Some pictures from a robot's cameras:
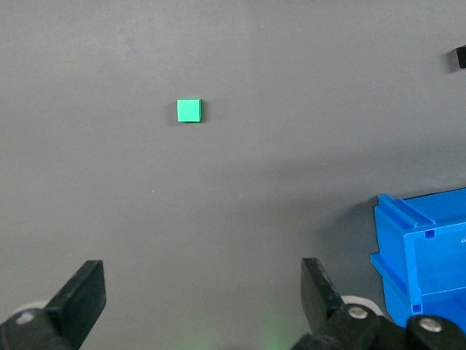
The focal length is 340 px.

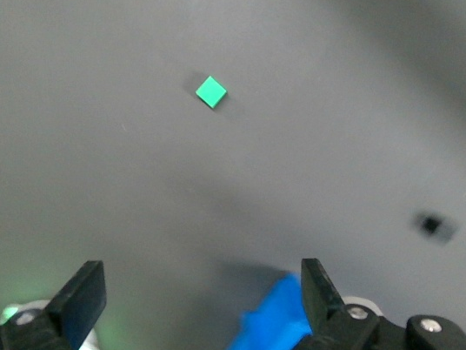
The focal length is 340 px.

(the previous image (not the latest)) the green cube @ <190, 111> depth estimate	22.4 in
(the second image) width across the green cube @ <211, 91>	1.6 in
